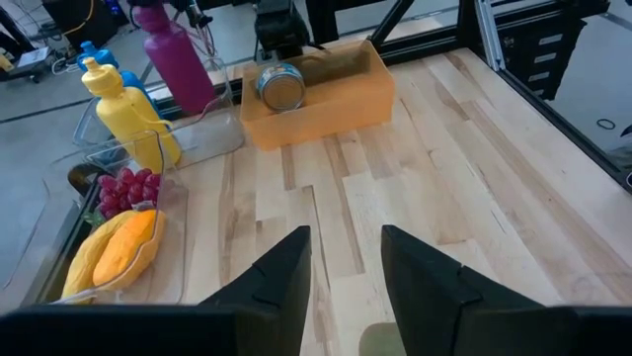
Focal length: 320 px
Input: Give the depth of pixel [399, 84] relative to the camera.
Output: approx. 61.1 cm
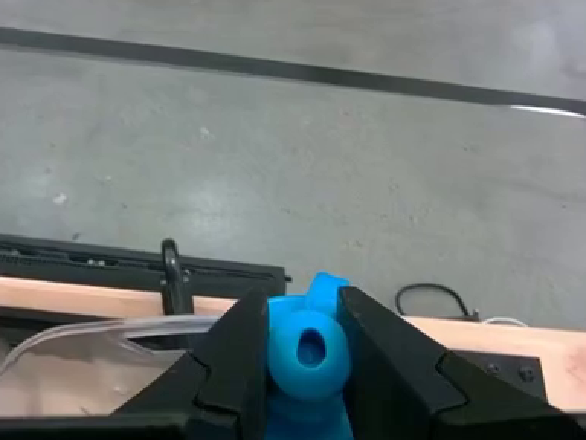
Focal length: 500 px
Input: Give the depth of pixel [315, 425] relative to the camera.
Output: approx. 9.5 cm
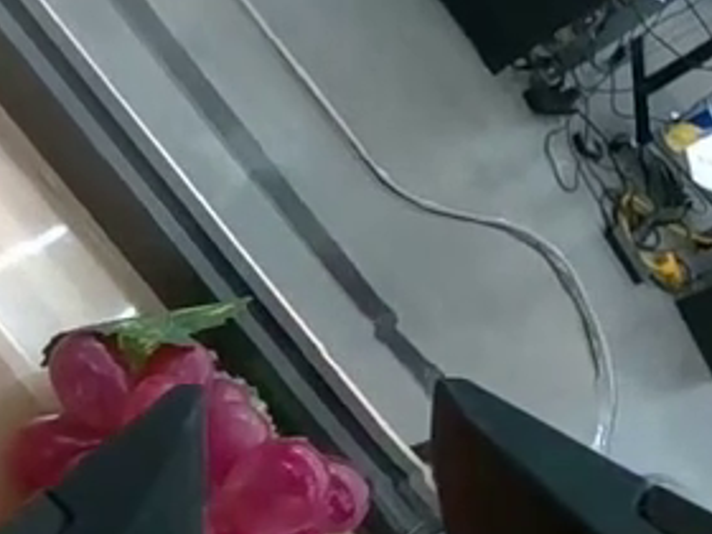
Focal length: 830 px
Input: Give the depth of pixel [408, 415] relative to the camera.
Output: approx. 166.5 cm
